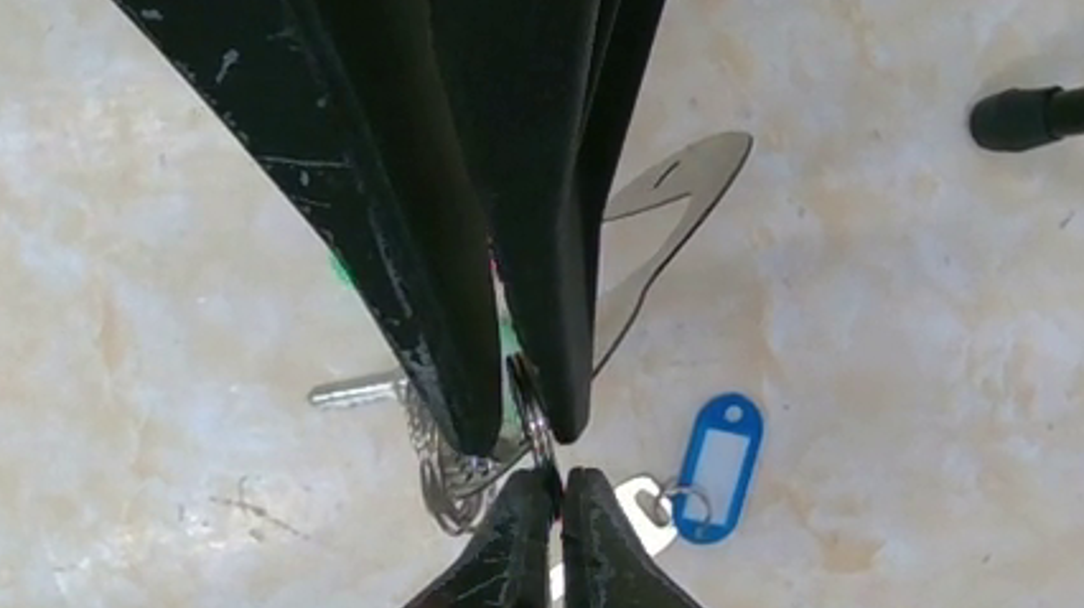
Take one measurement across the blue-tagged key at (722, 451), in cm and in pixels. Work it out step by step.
Actual span ≈ 5.0 cm
Endpoints: (695, 543), (740, 395)
Apparent span = √((740 − 695)² + (543 − 395)²) = 155 px
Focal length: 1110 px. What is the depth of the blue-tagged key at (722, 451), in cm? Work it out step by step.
Distance from the camera = focal length × actual span / apparent span = 1110 × 5.0 / 155 = 35.8 cm
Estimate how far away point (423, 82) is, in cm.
12.3
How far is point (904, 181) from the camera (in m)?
0.338
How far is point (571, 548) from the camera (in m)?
0.112
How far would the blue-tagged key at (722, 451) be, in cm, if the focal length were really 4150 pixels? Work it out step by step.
Distance from the camera = focal length × actual span / apparent span = 4150 × 5.0 / 155 = 133.9 cm
